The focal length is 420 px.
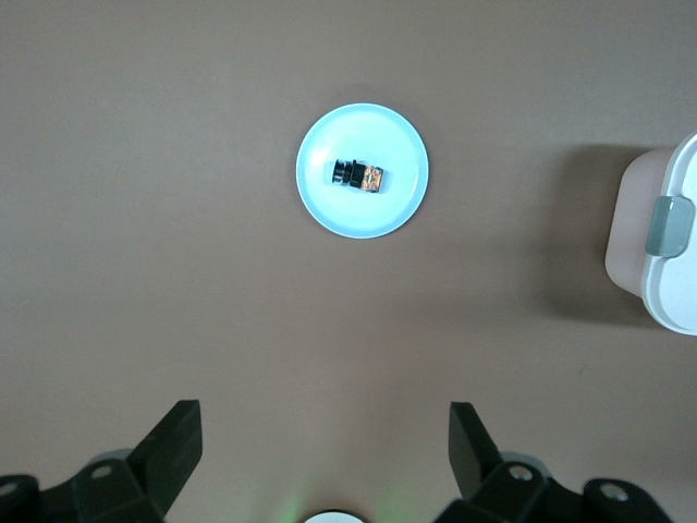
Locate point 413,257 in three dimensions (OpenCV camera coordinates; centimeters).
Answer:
(9.1, -1.3, 62.8)

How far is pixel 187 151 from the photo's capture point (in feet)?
2.013

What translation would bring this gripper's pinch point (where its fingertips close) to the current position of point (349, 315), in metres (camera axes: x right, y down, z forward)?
(0.006, 0.013, 0.485)

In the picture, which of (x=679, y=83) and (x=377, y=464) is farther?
(x=377, y=464)

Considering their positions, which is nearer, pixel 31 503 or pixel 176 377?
pixel 31 503

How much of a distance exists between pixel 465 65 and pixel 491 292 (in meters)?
0.324

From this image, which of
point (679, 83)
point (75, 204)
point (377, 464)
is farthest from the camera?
point (377, 464)

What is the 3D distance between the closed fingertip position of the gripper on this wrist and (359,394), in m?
0.528

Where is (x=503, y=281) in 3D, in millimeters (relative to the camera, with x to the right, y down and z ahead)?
(226, 23, 629)

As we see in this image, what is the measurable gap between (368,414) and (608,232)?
0.455 meters

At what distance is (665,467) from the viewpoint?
26.50 inches

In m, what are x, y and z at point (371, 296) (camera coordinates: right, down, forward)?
(0.030, 0.047, 0.642)

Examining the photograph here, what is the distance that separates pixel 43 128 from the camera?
0.616 meters

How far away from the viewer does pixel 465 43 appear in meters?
0.570

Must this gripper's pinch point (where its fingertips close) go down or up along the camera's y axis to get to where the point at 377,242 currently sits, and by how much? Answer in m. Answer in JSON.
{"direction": "up", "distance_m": 0.097}

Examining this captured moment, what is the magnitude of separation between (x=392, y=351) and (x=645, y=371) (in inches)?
15.36

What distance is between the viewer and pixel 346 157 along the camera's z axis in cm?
59.8

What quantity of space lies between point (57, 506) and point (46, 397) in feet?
2.497

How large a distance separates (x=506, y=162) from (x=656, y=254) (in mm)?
223

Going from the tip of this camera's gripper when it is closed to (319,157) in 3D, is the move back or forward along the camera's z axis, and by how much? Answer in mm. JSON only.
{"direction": "forward", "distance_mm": 433}

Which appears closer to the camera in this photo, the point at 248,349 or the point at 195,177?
the point at 195,177

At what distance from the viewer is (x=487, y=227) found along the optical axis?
615mm

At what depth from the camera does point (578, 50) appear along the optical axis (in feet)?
1.854

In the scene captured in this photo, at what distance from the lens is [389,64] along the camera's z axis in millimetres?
579

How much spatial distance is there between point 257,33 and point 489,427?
685mm

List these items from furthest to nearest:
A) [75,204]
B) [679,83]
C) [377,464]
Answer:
[377,464]
[75,204]
[679,83]

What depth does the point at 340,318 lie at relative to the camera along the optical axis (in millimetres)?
651
